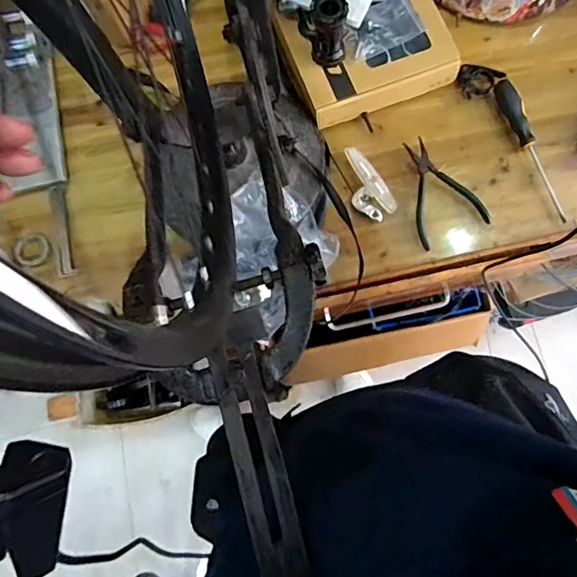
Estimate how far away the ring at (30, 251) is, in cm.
67.8
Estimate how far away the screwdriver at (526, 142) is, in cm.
70.3
